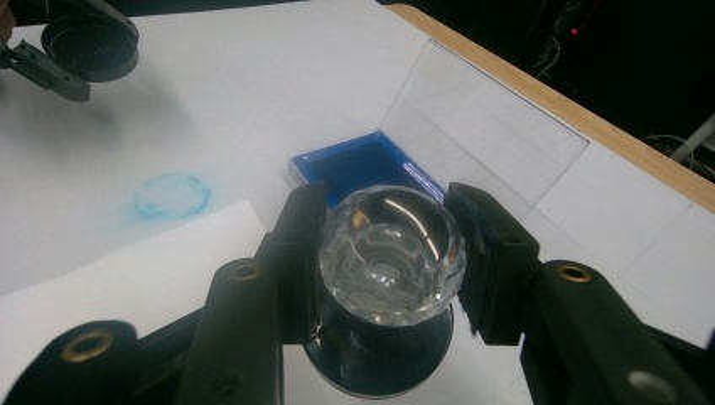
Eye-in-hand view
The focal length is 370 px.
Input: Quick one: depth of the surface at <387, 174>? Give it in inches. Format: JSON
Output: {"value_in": 11}
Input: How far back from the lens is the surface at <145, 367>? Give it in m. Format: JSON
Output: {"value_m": 0.06}
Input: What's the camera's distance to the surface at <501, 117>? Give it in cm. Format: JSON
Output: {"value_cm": 25}
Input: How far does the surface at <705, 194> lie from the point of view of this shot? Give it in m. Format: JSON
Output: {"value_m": 0.37}
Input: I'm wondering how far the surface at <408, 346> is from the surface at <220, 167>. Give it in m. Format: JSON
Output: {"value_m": 0.23}
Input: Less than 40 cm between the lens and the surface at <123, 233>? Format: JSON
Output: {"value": true}
